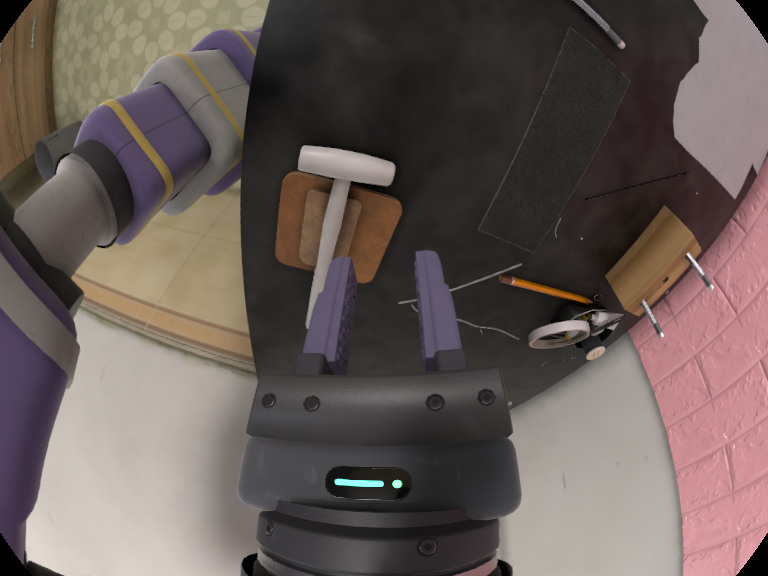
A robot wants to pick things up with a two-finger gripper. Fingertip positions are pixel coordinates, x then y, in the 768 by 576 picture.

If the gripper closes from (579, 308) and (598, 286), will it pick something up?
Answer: No

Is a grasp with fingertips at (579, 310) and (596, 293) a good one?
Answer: No

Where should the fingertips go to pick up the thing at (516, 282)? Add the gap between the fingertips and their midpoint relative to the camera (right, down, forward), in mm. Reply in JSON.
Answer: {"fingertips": [[544, 300], [562, 280]], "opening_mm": 36, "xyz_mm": [199, 3, 281]}

